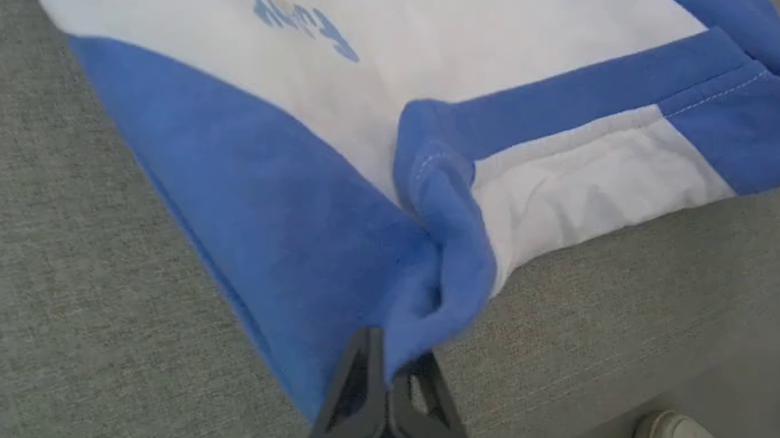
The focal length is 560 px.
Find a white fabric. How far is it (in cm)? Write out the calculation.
Position in the image: (561, 187)
Opposite edges: (568, 130), (609, 230)
Apparent size = √((609 - 568)² + (230 - 130)²) = 108 px
True size ≈ 4.3 cm
Depth = focal length · true size / apparent size = 560 · 4.3 / 108 = 22.3 cm
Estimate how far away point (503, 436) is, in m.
0.215
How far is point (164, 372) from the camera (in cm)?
17.0
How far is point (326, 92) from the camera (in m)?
0.165
